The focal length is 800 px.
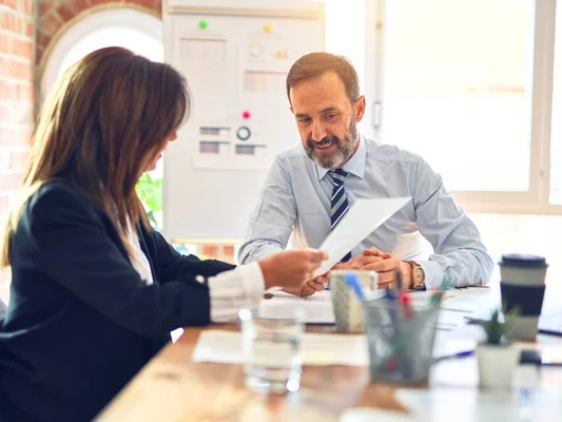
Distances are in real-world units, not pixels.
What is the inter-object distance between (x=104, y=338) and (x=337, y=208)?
1.08 metres

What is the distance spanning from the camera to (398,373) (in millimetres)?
1171

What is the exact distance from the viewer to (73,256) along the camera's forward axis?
1.38 meters

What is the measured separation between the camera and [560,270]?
3506 millimetres

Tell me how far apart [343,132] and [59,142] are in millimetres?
1072

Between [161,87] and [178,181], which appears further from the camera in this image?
[178,181]

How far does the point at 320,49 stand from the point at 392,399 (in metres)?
2.38

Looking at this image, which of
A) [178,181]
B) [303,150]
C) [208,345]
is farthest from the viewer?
[178,181]

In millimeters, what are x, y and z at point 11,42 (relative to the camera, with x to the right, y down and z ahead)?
(-1047, -652, 3098)

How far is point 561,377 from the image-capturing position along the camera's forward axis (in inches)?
47.9

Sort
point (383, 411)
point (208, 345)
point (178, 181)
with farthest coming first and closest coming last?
point (178, 181) > point (208, 345) > point (383, 411)

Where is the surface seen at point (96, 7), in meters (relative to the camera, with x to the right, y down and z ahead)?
(-0.77, -0.85, 3.35)

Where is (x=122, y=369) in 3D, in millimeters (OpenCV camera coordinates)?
(-288, 289, 1459)

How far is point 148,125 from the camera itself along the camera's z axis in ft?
5.04

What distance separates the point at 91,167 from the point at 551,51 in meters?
2.47

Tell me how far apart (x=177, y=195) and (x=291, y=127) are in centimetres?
54

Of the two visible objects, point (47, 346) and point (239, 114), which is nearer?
point (47, 346)

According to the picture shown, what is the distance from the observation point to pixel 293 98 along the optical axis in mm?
2417

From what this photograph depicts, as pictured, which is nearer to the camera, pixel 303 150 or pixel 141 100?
pixel 141 100

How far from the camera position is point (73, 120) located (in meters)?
1.50

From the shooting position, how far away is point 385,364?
1.18 meters

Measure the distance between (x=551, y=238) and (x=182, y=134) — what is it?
1.66 m

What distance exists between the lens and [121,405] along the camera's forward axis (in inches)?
40.3
